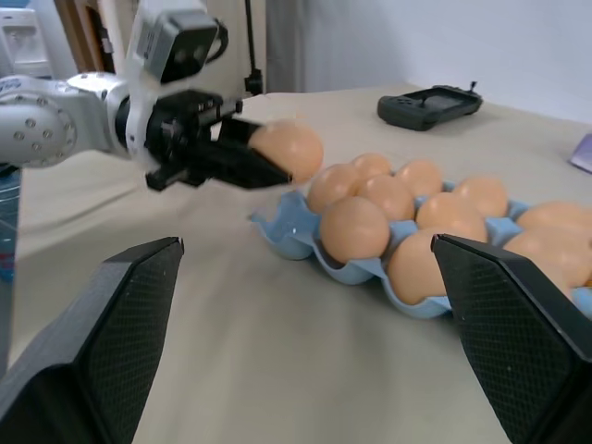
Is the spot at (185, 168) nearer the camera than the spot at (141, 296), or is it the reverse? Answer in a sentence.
Between the spot at (185, 168) and the spot at (141, 296), the one that comes first in depth is the spot at (141, 296).

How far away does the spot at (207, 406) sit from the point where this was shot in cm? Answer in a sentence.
The range from the camera to the spot at (207, 406) is 16.5 cm.

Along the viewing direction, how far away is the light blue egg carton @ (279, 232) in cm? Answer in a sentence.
From where the picture was taken, the light blue egg carton @ (279, 232) is about 26.4 cm away.

